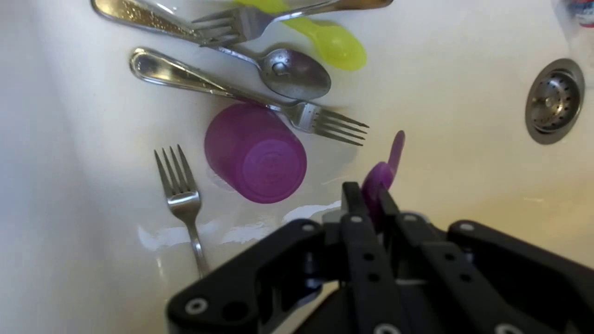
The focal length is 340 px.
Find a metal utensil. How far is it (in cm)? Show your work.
Location: (182, 195)
Endpoints: (174, 215), (200, 208)
Size in pixels = sqrt((200 - 174)^2 + (215 - 208)^2) = 27 px
Actual size ≈ 2.3 cm
Distance from the camera = focal length * actual size / size in pixels = 340 * 2.3 / 27 = 29.0 cm
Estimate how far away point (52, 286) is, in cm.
27.0
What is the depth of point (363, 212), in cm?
13.5
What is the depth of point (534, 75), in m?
0.416
